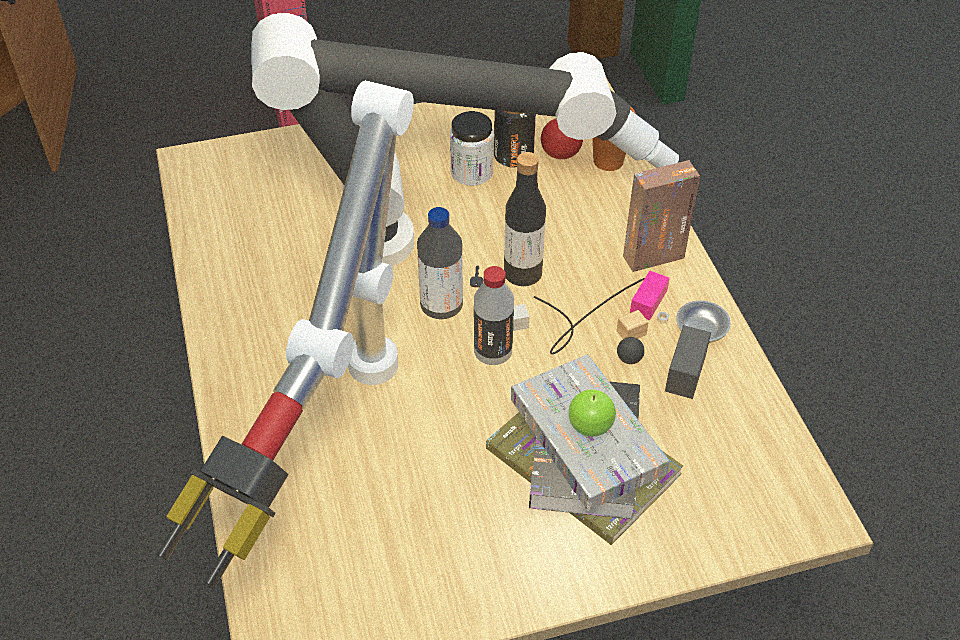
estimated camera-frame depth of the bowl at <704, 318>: 1.75 meters
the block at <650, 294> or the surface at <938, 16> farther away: the surface at <938, 16>
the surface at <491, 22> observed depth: 3.37 meters
